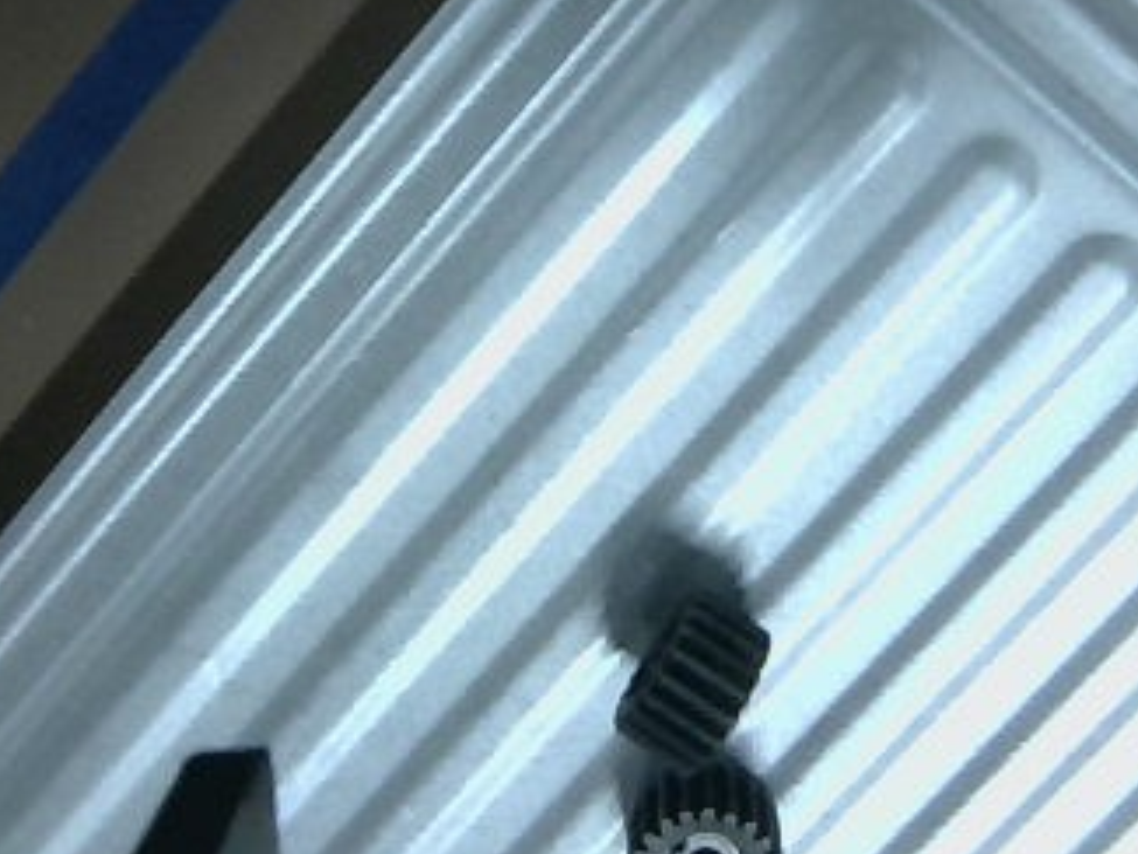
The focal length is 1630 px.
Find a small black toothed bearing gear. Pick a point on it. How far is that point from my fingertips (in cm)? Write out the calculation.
Where the fingertips would meet: pixel (760, 778), depth ≈ 16.0 cm
Small black toothed bearing gear: pixel (691, 684), depth ≈ 21.6 cm
Ahead = object depth − fingertip depth = 21.6 − 16.0 = 5.6 cm
Right of the fingertips ≈ -0.5 cm
Down from the fingertips ≈ 0.8 cm
Total distance = √(ahead² + right² + down²) = √(5.6² + (-0.5)² + 0.8²) = 5.7 cm
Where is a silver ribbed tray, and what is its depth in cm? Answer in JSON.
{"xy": [817, 218], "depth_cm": 21.6}
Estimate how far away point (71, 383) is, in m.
0.223
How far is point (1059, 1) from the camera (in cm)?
21.0
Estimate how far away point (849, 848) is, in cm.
23.0
